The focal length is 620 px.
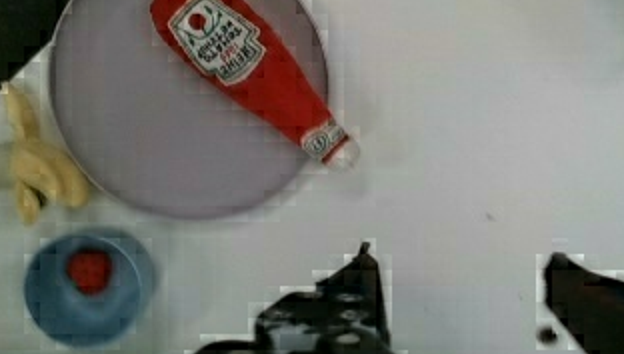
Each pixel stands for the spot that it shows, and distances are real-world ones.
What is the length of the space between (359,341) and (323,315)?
0.049 feet

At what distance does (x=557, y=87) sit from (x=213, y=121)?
1.029 ft

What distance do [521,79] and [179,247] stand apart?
34.4 centimetres

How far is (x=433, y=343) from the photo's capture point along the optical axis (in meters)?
0.546

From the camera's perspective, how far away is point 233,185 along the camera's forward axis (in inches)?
21.62

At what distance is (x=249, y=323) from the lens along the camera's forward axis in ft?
1.815

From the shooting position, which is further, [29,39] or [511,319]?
[29,39]

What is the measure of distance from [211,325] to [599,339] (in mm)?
442

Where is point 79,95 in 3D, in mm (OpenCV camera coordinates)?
(-198, -70, 538)

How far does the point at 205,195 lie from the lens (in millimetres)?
550

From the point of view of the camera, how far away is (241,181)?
0.549 metres

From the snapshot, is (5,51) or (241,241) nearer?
(241,241)

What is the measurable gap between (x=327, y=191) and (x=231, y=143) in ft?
0.313

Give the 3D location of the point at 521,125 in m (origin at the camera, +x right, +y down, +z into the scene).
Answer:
(0.191, -0.047, 0.554)

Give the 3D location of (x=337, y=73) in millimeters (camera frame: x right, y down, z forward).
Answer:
(23, -94, 556)

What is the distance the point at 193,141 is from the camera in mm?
550

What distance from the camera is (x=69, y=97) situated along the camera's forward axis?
21.11 inches

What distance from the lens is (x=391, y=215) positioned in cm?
55.4

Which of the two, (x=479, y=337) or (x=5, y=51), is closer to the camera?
(x=479, y=337)

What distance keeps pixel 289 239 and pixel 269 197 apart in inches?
1.65

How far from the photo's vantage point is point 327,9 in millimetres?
556
